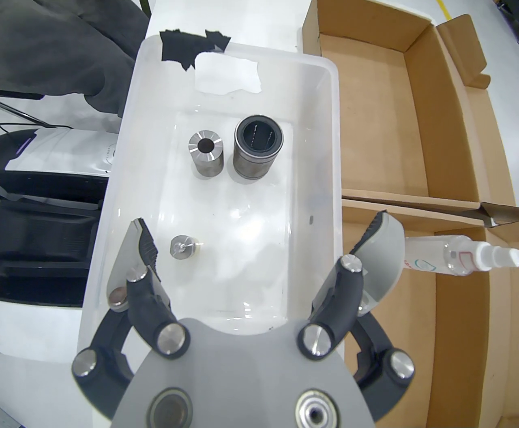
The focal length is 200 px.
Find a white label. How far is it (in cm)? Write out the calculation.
Pixel: (226, 77)
Edge pixels: (194, 73), (257, 73)
Apparent span = 257 - 194 = 63 px
Actual span ≈ 7.1 cm
Distance = focal length * actual span / apparent span = 200 * 7.1 / 63 = 22.5 cm
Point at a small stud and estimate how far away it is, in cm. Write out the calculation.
Pixel: (183, 248)
Edge pixels: (175, 258), (190, 236)
Apparent span = sqrt((190 - 175)^2 + (258 - 236)^2) = 27 px
Actual span ≈ 2.6 cm
Distance = focal length * actual span / apparent span = 200 * 2.6 / 27 = 19.3 cm
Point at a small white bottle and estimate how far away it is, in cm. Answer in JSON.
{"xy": [457, 257], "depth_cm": 16.5}
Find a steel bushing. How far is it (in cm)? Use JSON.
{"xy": [205, 152], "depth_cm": 22.5}
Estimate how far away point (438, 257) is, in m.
0.181
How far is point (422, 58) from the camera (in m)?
0.301
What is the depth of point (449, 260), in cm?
17.1
